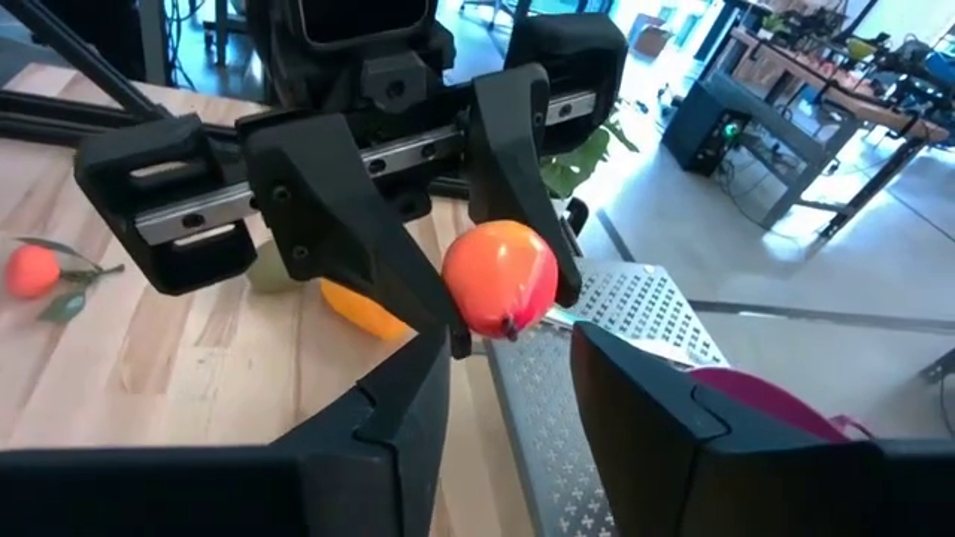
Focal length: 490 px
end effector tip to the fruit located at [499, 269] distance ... 0.8 inches.
